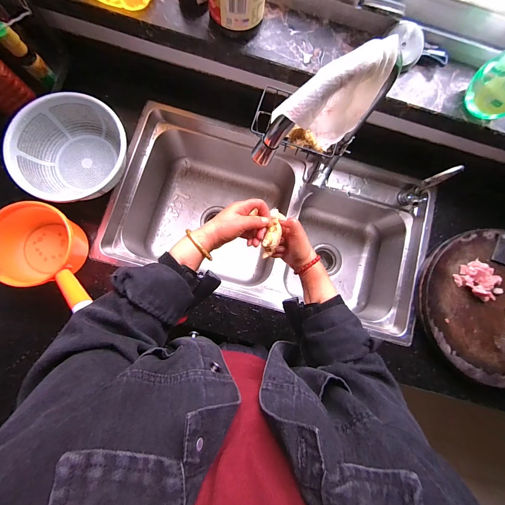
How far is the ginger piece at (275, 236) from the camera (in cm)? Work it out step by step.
Opposite edges: (276, 208), (263, 258)
Physical span ≈ 8.8 cm
Apparent span = sqrt((276 - 263)^2 + (258 - 208)^2) = 52 px
Focal length ≈ 250 px
Distance from the camera = focal length * physical span / apparent span = 250 * 8.8 / 52 = 42.3 cm
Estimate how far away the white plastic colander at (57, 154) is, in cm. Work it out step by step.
Opposite edges: (2, 147), (126, 147)
Physical span ≈ 28.5 cm
Apparent span = 126 - 2 = 124 px
Distance from the camera = focal length * physical span / apparent span = 250 * 28.5 / 124 = 57.5 cm
